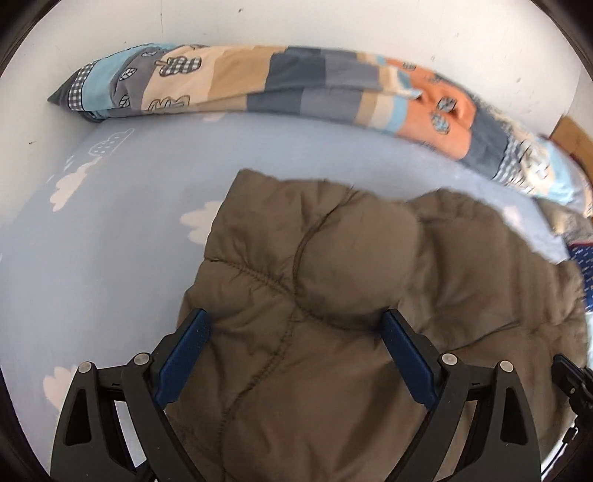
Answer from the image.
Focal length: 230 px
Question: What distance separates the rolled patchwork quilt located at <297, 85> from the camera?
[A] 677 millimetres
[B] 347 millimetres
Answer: B

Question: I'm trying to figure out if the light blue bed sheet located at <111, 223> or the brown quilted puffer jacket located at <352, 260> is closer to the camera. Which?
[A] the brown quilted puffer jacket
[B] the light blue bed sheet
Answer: A

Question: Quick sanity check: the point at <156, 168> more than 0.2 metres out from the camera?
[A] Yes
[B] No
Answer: A

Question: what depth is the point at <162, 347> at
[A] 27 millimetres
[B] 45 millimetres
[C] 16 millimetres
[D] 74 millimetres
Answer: D

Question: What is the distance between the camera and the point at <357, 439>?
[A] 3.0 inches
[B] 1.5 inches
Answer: A

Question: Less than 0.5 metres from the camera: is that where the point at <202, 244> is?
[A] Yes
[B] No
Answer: A

